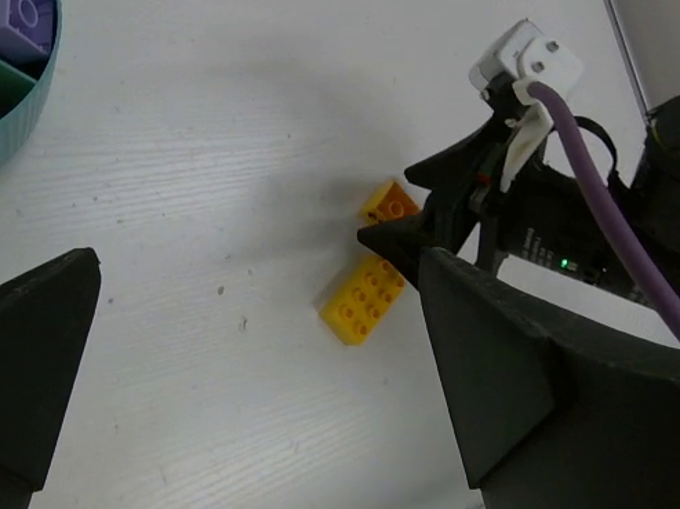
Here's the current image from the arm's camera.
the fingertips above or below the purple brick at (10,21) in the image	below
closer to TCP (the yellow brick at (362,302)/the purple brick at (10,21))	purple brick
